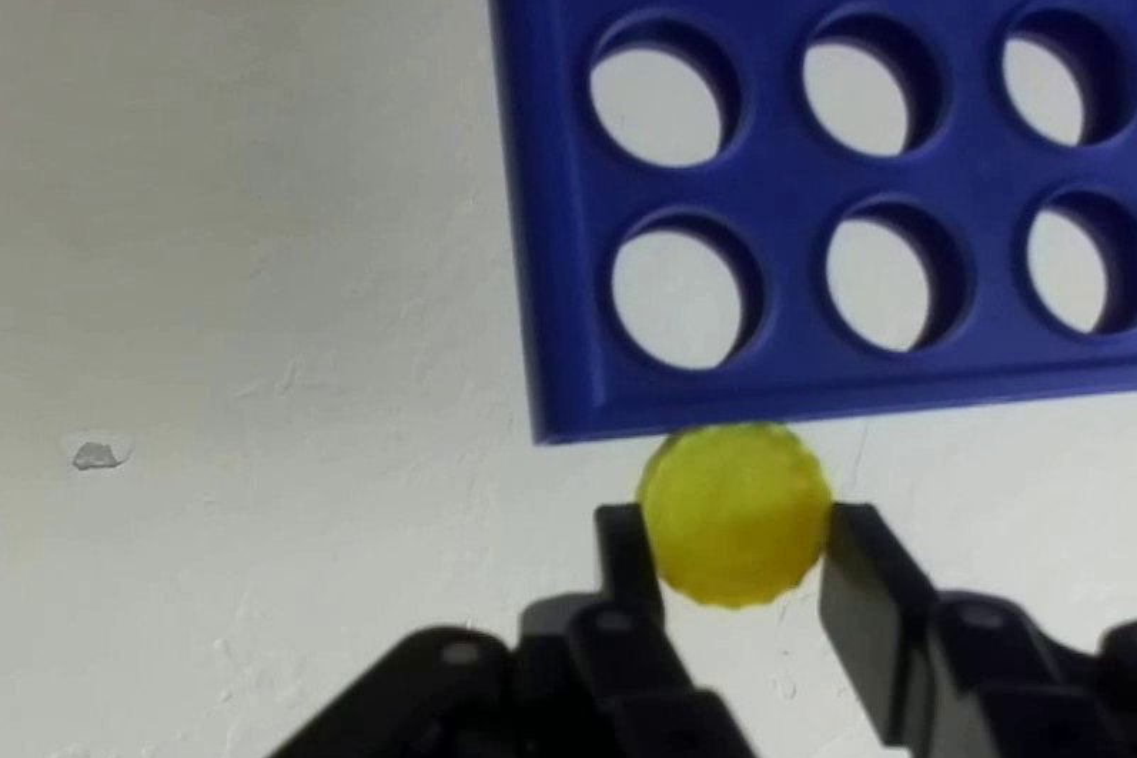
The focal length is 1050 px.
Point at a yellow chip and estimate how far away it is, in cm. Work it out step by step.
Position in the image: (733, 494)
Opposite edges: (713, 427), (764, 603)
Size in the image = √((764 - 713)² + (603 - 427)²) = 183 px
True size ≈ 2.9 cm
Distance from the camera = focal length × true size / size in the image = 1050 × 2.9 / 183 = 16.6 cm
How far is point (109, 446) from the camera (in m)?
0.333
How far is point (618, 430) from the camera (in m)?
0.158
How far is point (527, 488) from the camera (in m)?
0.370
